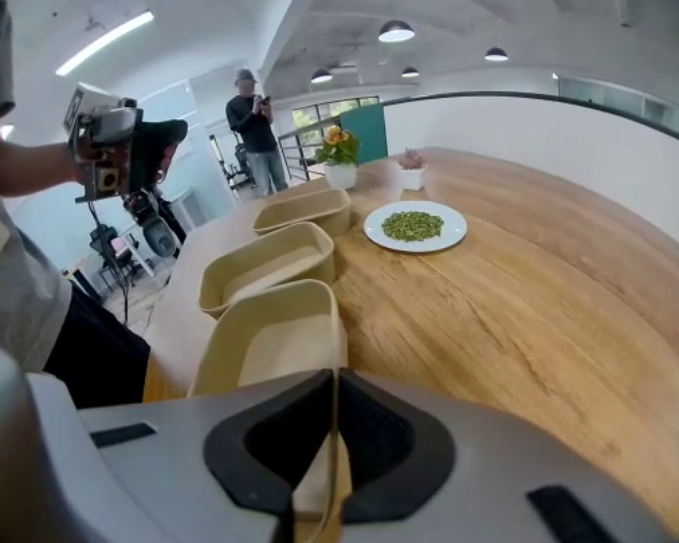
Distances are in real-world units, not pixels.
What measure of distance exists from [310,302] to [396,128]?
1.141 m

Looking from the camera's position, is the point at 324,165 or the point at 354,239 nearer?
the point at 354,239

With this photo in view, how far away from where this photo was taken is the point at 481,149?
23.52 inches

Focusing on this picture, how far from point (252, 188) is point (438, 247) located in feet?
14.949

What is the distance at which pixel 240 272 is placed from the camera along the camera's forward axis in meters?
0.284

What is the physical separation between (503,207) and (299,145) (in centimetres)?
302.8

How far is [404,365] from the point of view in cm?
15.5

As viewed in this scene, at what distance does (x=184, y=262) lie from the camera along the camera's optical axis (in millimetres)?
392

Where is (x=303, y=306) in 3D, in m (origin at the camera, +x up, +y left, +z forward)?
(-0.030, 0.031, 0.173)

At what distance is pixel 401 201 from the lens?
0.357 metres

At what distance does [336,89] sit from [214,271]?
6615 millimetres

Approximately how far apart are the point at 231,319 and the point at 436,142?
1012mm

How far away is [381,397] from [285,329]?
123mm

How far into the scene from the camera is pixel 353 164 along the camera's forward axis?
451mm

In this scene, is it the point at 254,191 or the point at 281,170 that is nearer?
the point at 281,170

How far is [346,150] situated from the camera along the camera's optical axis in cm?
42.3

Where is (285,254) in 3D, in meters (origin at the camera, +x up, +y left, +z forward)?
(0.027, 0.083, 0.300)

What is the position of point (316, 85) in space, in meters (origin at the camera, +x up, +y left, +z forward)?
(5.002, 0.639, 4.253)

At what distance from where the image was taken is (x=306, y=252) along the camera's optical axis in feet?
0.976

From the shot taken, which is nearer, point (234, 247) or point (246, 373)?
point (246, 373)

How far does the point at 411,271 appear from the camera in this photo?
235 mm

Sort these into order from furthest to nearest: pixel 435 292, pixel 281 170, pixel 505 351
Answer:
pixel 281 170, pixel 435 292, pixel 505 351

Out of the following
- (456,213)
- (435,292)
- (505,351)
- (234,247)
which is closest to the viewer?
(505,351)
